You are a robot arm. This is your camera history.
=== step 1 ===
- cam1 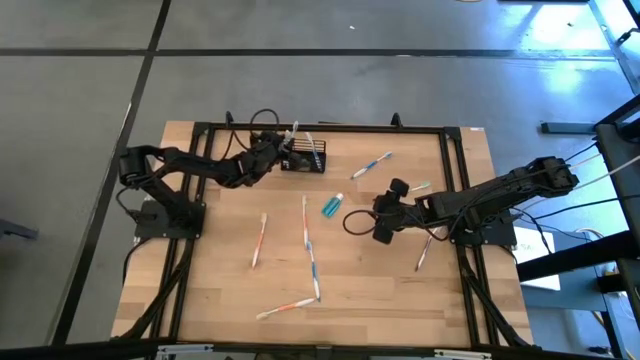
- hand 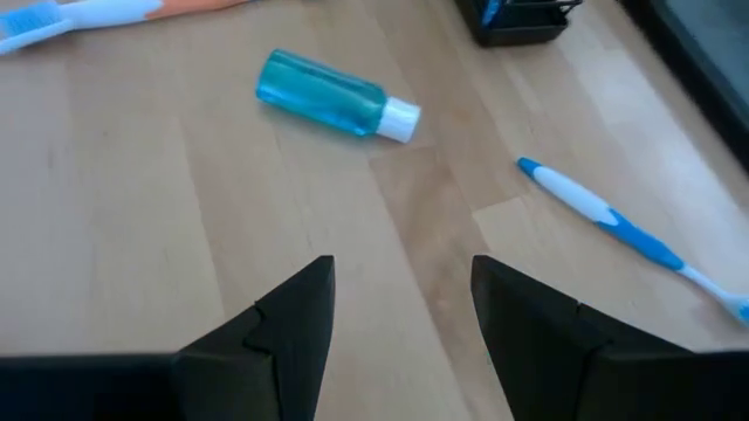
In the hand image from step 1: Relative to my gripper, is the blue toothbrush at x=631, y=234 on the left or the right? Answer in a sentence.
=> Relative to my fingers, the blue toothbrush at x=631, y=234 is on my right.
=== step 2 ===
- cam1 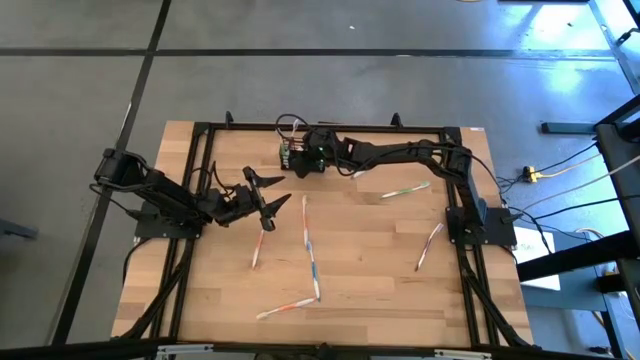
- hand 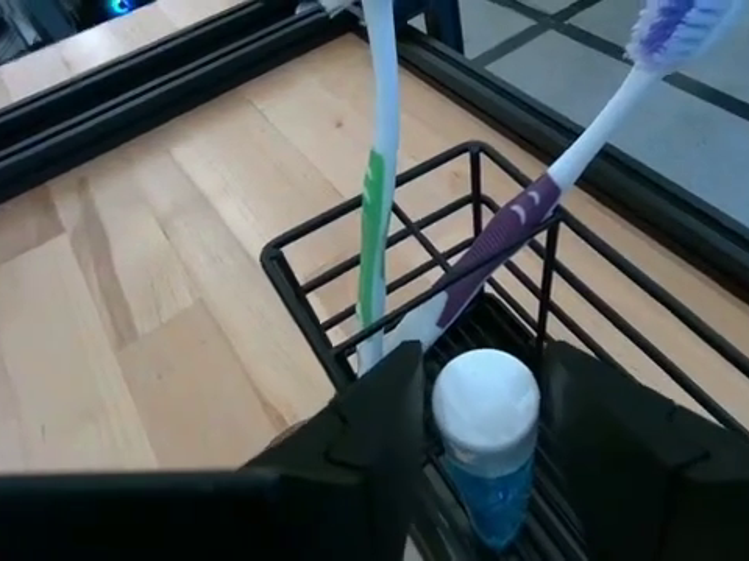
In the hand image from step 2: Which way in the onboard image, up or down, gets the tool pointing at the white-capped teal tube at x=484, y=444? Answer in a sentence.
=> From the wrist cam's viewpoint, getting the tool on the white-capped teal tube at x=484, y=444 means going down.
